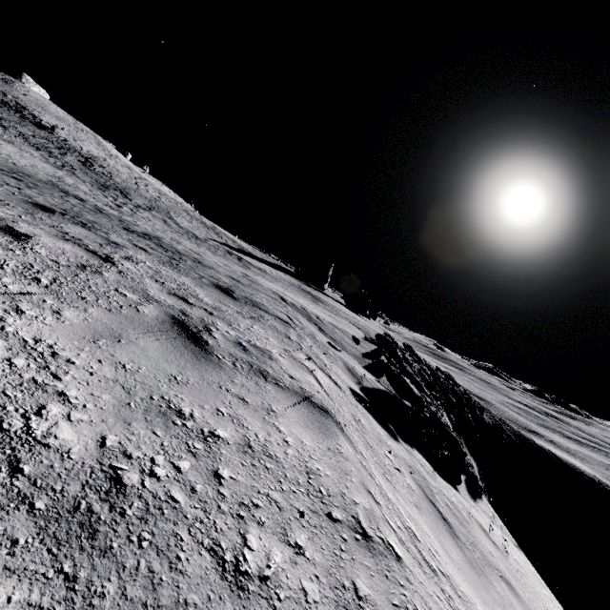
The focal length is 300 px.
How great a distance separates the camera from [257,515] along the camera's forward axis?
1.55 m

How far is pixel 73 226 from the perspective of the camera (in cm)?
600

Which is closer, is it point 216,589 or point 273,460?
point 216,589

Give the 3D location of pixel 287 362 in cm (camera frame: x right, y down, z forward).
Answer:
(-25, 81, 426)

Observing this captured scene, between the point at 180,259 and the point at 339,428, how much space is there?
7.78 m

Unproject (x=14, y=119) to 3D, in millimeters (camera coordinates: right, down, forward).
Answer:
(-31758, -20286, 33375)

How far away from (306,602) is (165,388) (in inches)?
59.1

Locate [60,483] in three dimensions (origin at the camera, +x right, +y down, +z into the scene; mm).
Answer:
(-964, 705, 1203)

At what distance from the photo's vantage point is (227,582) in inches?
46.3

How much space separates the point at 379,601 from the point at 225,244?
43613 mm

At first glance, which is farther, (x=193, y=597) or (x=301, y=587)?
(x=301, y=587)

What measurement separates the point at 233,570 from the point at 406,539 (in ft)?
5.54

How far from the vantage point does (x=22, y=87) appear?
53000mm

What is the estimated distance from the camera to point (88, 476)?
1.29 metres

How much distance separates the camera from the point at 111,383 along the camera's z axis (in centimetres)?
193

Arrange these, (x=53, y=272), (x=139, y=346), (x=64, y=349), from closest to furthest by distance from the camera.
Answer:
(x=64, y=349), (x=139, y=346), (x=53, y=272)

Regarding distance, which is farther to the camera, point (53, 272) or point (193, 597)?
point (53, 272)

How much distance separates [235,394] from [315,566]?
144 centimetres

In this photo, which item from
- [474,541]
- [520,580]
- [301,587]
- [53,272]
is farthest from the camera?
[520,580]

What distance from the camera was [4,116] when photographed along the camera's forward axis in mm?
31594

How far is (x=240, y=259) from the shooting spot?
29.8 metres

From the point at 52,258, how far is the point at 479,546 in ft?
22.8

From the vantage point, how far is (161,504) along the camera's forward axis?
1339mm
